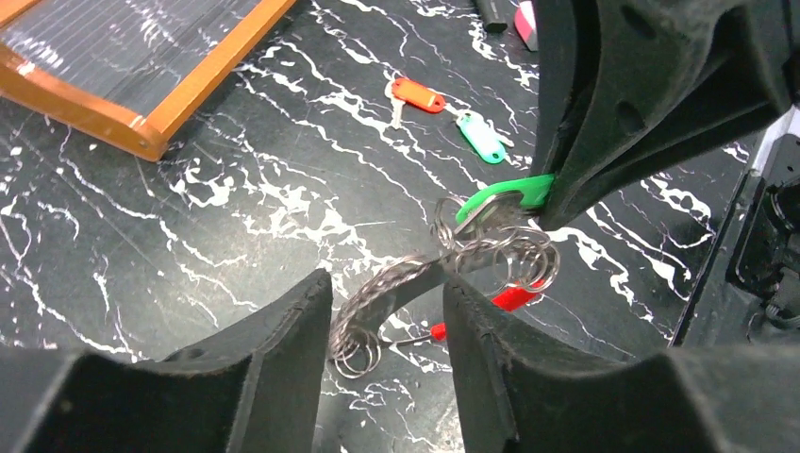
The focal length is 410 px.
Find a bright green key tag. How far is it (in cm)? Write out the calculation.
Pixel: (478, 132)
Edge pixels: (463, 112), (501, 161)
Size in pixels = sqrt((501 - 463)^2 + (161 - 112)^2) = 62 px
Real size: about 5.5 cm
Distance = focal length * real size / size in pixels = 410 * 5.5 / 62 = 36.4 cm
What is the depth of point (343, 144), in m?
0.326
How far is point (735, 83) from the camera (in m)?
0.103
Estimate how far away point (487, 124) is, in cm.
35.6
